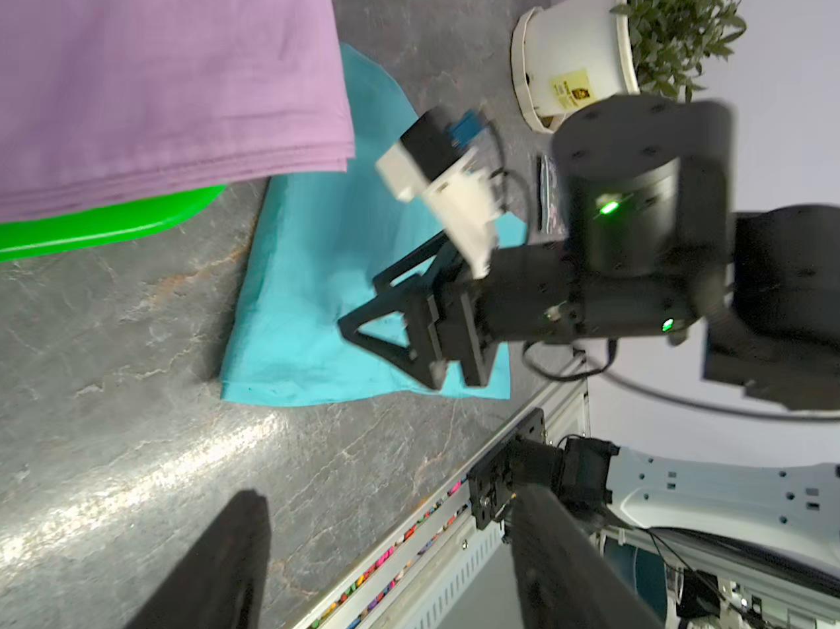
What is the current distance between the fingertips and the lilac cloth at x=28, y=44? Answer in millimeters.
148mm, roughly.
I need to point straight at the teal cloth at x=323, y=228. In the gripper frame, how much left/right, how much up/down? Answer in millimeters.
The alignment correction needed for the teal cloth at x=323, y=228 in the gripper frame is 43mm to the left and 43mm down.
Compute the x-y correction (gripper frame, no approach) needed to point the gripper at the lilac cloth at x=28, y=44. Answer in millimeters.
Move the gripper 98mm to the left and 82mm up.
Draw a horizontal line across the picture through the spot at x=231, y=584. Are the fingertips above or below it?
In the picture, the fingertips are above the spot at x=231, y=584.
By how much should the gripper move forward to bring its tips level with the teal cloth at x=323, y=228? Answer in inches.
I'd say 10in.
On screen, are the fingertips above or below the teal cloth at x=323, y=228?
The fingertips appear below the teal cloth at x=323, y=228 in the picture.
